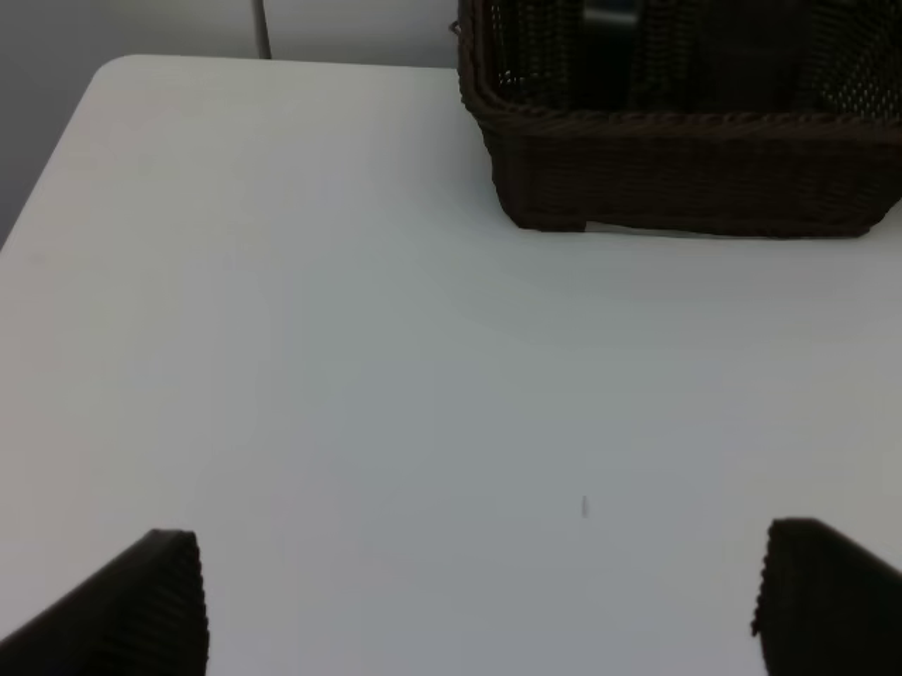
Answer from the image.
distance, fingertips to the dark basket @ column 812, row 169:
16.8 in
